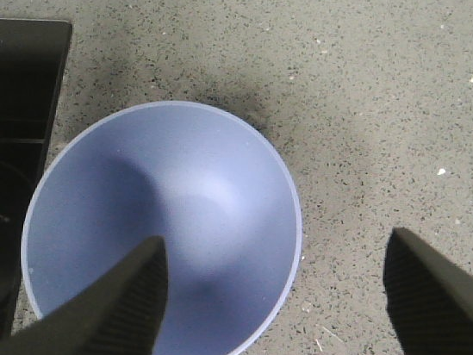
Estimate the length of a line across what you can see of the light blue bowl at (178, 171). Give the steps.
Real span ≈ 14.4 cm
Opposite edges: (43, 177), (292, 280)
Apparent span = √((292 - 43)² + (280 - 177)²) = 269 px
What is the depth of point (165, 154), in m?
0.27
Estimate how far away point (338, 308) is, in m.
0.28
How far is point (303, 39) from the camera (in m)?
0.35
